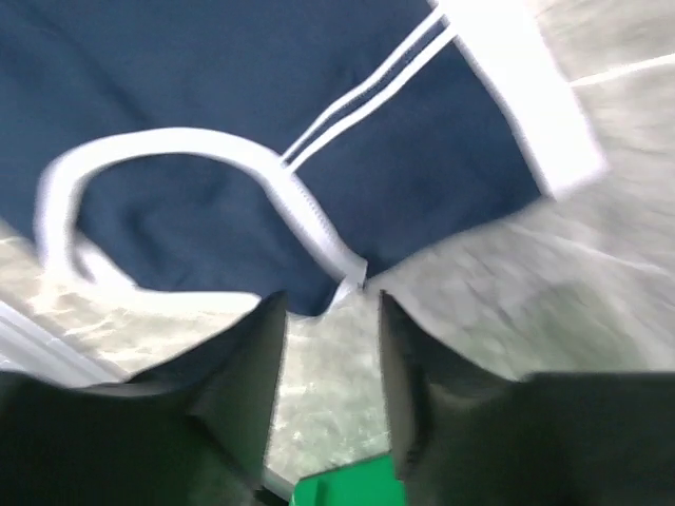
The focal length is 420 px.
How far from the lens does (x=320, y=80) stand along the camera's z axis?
0.443 feet

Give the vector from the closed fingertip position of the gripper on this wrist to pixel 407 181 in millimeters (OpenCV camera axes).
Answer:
(28, -44, 2)

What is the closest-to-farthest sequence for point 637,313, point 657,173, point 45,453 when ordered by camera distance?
point 45,453, point 657,173, point 637,313

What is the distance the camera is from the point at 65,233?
7.54 inches

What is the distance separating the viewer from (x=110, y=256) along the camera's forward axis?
0.195m

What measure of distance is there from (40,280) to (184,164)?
120mm

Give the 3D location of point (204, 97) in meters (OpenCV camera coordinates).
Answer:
(-0.049, -0.053, 0.143)

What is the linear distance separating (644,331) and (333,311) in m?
0.140

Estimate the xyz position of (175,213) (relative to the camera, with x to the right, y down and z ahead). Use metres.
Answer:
(-0.071, -0.016, 0.173)

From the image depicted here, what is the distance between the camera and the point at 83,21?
0.134 meters

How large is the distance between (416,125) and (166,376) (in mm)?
107

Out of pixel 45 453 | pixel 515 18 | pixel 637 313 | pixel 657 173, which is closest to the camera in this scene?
pixel 45 453

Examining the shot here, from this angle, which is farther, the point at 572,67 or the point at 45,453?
the point at 572,67

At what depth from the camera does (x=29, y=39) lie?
139mm

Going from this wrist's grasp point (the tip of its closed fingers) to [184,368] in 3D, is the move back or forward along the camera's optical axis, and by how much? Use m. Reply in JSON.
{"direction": "back", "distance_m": 0.068}

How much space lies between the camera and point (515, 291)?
0.179 m

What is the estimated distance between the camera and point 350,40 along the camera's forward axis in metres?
0.127

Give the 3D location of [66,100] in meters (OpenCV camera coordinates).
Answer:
(-0.102, -0.055, 0.150)

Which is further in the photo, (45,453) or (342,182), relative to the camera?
(342,182)

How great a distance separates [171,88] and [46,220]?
0.099 m

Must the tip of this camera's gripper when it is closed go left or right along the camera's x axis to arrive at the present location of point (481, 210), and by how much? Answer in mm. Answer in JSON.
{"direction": "right", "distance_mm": 57}

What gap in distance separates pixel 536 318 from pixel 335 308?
0.091 m

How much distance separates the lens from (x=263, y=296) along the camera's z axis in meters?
0.197

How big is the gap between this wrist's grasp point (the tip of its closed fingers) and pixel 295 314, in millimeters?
57

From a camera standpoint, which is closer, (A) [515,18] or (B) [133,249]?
(A) [515,18]

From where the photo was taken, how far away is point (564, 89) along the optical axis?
0.132m

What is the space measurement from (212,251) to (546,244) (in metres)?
0.140
